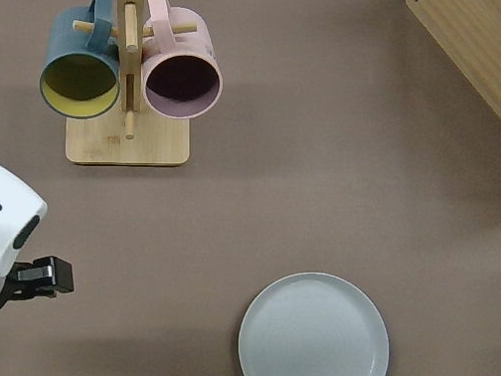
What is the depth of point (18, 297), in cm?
62.6
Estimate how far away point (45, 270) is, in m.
0.60
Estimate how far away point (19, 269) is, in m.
0.61
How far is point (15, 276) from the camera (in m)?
0.59
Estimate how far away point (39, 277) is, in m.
0.60
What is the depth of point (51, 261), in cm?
60.8
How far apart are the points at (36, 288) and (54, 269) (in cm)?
4.4
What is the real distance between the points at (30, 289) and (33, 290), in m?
0.003
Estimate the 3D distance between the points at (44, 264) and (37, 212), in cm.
8.9
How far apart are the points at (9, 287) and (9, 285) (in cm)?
0.4
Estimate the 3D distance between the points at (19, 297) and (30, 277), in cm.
3.1
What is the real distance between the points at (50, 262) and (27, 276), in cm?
2.3
